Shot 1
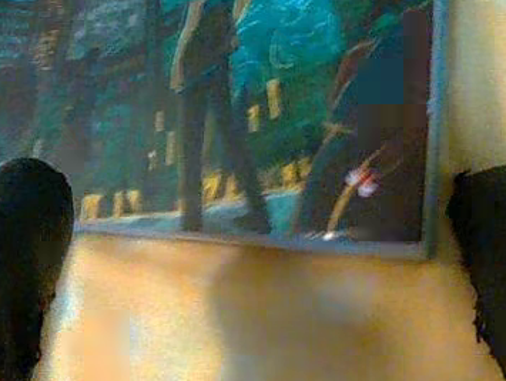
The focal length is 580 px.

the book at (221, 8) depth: 5.0 inches.
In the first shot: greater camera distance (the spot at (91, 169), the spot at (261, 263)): The spot at (91, 169).
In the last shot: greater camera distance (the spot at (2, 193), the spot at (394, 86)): The spot at (394, 86).
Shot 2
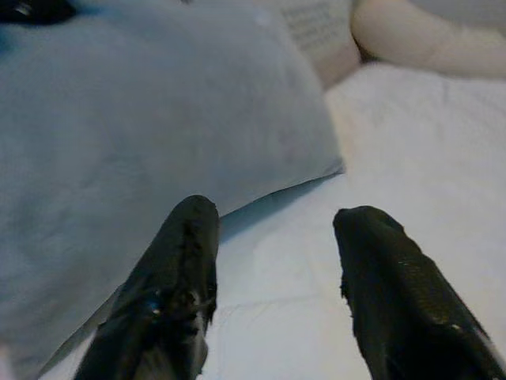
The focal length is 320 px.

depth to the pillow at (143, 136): 9.0 inches.
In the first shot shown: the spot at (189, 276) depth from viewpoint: 4.8 inches.
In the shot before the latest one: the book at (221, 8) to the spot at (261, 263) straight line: 2.2 inches.
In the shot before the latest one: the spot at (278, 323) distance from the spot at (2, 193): 2.2 inches.
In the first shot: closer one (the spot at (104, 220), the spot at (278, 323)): The spot at (278, 323).
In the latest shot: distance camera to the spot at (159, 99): 9.5 inches.
